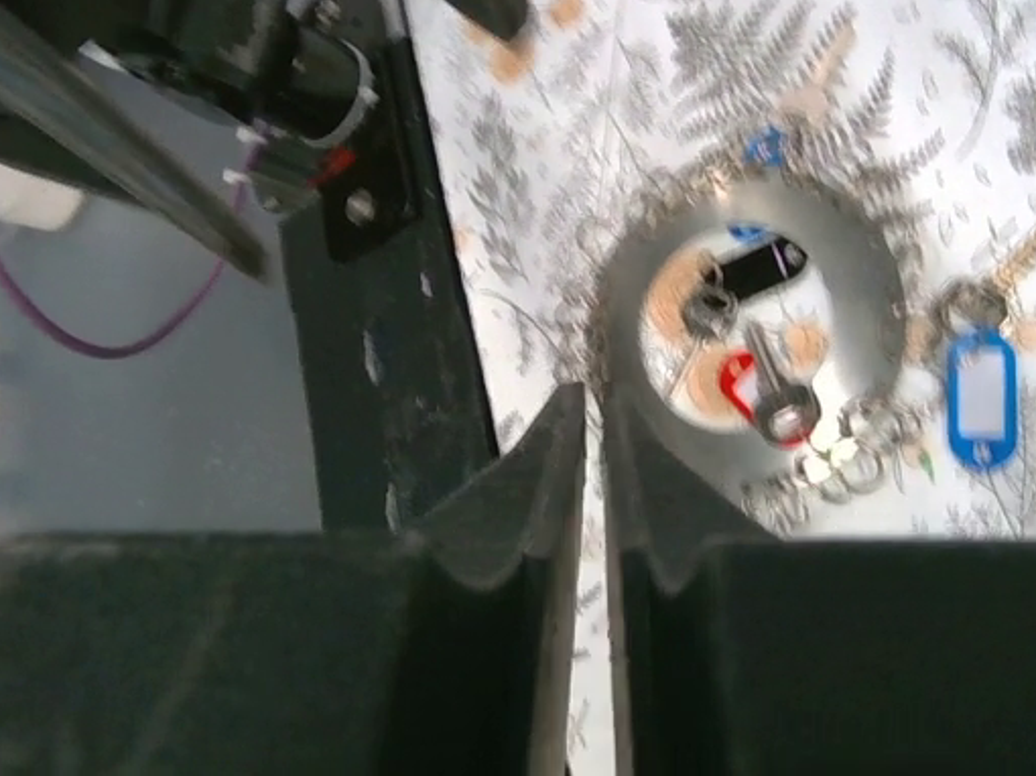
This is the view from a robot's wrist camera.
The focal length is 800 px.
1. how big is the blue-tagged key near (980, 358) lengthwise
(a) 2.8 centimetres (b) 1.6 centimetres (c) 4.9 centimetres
c
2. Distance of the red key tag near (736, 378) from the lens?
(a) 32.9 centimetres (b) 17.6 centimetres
a
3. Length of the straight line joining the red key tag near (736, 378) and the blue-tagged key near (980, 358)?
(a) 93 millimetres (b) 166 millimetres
a
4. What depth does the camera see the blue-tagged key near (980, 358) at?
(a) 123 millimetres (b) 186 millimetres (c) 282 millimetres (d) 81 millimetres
c
